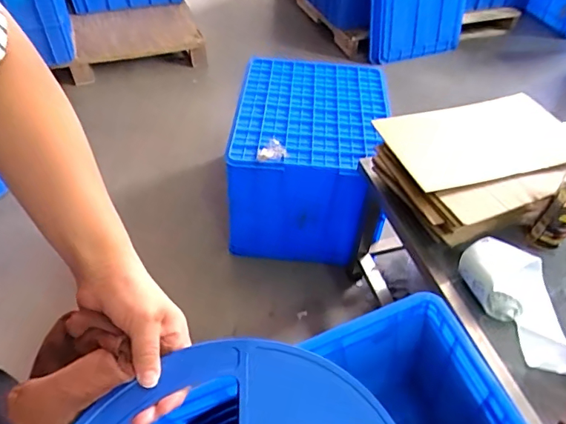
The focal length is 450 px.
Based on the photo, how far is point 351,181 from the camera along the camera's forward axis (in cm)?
111.9

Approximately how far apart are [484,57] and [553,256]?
162.6 cm

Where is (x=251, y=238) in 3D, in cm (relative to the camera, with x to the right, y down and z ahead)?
(-9.4, 7.9, 135.1)

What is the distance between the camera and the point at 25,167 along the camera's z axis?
35.3 centimetres

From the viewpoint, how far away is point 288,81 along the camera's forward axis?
1431 mm

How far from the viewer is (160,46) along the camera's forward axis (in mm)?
2135

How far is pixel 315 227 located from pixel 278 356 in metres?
0.862

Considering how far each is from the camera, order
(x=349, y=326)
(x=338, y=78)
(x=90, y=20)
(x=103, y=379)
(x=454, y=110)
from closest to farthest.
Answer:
(x=103, y=379)
(x=349, y=326)
(x=454, y=110)
(x=338, y=78)
(x=90, y=20)

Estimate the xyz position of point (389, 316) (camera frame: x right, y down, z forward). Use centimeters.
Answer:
(18.5, 18.2, 77.7)

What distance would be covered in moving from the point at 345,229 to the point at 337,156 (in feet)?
0.656

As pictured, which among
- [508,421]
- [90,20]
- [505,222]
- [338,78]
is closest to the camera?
[508,421]

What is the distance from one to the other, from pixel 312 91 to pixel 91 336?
1.178 m

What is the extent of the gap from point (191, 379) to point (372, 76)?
126.7 cm

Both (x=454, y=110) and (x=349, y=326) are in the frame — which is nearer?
(x=349, y=326)

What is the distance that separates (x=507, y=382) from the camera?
2.489 ft

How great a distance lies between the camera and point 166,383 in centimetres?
36.7

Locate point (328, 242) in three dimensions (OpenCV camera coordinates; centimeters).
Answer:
(13.2, 8.8, 128.0)

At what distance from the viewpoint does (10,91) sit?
0.328 m

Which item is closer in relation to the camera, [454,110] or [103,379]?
[103,379]

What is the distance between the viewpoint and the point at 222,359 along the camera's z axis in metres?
0.383

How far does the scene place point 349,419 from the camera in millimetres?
393

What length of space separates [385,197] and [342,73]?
601 mm

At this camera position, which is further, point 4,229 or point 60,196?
point 4,229
